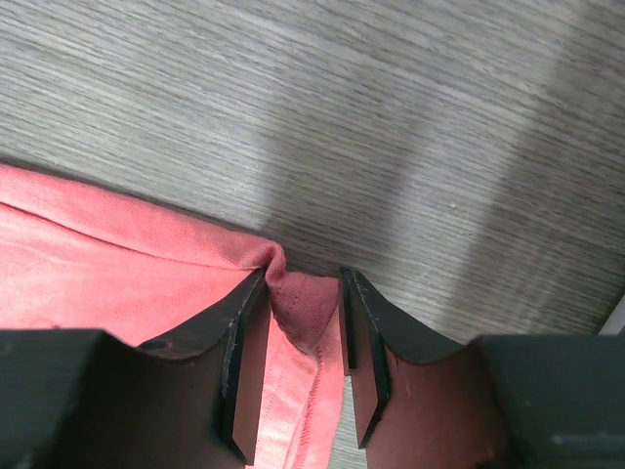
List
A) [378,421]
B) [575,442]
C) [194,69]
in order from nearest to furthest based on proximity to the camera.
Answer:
[575,442] → [378,421] → [194,69]

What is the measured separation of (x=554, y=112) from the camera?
129 millimetres

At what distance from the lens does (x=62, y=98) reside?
132 mm

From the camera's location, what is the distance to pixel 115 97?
5.17 inches

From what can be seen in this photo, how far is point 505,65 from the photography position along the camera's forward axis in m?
0.12

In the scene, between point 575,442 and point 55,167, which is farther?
point 55,167

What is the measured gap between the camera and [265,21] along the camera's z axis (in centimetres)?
12.2

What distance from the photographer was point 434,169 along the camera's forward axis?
0.14 metres

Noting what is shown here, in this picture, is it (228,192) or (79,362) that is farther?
(228,192)

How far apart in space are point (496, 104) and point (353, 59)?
0.05 metres

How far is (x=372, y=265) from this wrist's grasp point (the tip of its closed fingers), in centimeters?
2.6

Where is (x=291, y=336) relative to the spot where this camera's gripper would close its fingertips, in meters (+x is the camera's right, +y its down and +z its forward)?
(-0.006, 0.022, 0.001)

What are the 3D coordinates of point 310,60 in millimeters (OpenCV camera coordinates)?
(-1, -57, 126)

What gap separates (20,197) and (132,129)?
4.8 cm

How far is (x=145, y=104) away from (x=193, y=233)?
0.156 ft

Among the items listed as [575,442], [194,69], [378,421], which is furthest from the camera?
[194,69]

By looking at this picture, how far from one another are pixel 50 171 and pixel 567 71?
0.606ft

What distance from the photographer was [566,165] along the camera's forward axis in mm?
135

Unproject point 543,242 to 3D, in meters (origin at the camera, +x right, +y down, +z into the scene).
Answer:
(0.088, 0.003, 0.145)

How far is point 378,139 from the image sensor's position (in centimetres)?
13.4

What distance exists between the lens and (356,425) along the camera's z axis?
0.351 ft

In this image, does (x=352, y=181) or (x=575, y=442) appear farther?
(x=352, y=181)

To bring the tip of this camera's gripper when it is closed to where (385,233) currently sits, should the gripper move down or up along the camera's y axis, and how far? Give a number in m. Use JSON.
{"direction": "up", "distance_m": 0.018}

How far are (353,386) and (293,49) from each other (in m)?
0.11

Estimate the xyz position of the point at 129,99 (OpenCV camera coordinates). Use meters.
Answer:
(-0.064, -0.047, 0.131)

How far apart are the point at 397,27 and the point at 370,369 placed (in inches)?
4.10

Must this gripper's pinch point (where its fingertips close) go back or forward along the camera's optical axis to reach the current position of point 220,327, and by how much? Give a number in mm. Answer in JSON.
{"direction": "back", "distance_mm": 63}
